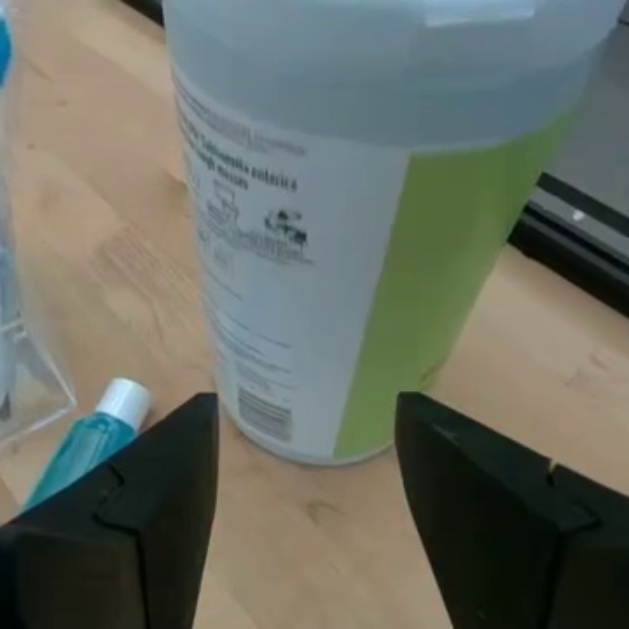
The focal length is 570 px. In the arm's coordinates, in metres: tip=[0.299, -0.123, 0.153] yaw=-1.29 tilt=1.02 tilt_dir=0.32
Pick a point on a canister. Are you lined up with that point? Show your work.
Canister: pixel (364, 210)
Where the gripper would land if lowered vertically: (302, 592)
Gap right in the image: about 0.015 m
Gap up in the image: about 0.044 m
Image right, in the arm's axes = (cos(yaw), sin(yaw)) = (cos(-1.29), sin(-1.29)) = (0.277, -0.961)
Image up, in the arm's axes = (-sin(yaw), cos(yaw)) = (0.961, 0.277)
Move = gap right * image right + gap up * image up = 0.015 * (0.277, -0.961) + 0.044 * (0.961, 0.277) = (0.046, -0.002) m
Goal = tip + move = (0.299, -0.123) + (0.046, -0.002) = (0.345, -0.125) m
Length of the move = sqrt(0.046^2 + (-0.002)^2) = 0.046 m
Lined up (within 0.02 m)? 0.046 >= 0.02, so no
